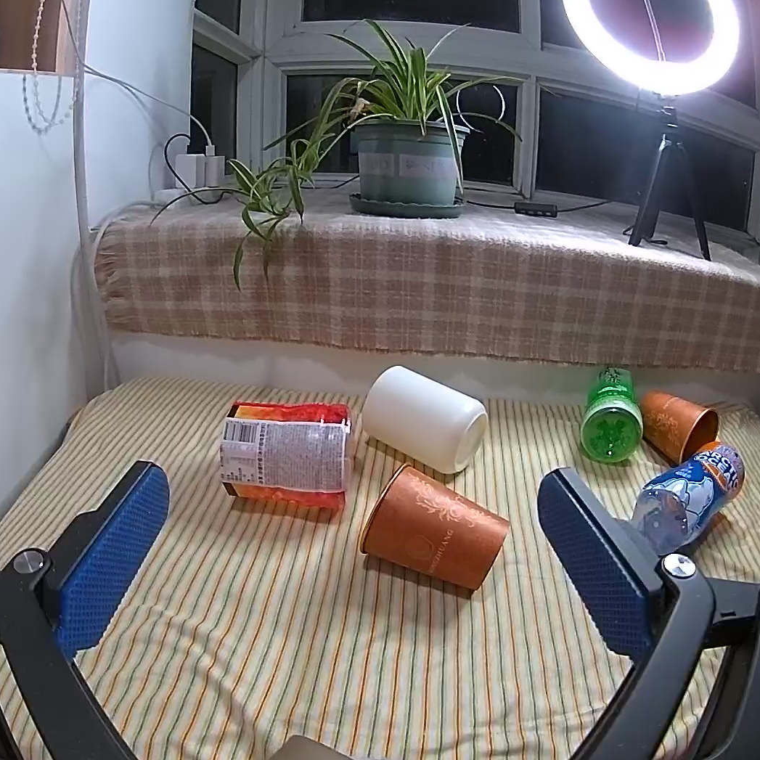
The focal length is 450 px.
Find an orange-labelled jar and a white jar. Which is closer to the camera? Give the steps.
Orange-labelled jar: at (286, 457), depth ≈ 31.3 cm
White jar: at (424, 417), depth ≈ 37.2 cm
Depths: 31.3 < 37.2
Closer to the camera: orange-labelled jar
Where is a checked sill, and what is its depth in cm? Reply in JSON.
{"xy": [442, 297], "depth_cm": 45.2}
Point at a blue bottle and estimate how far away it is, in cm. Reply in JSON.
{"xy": [689, 501], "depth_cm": 24.3}
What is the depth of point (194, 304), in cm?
48.7
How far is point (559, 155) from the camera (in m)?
1.04
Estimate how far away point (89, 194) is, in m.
0.46
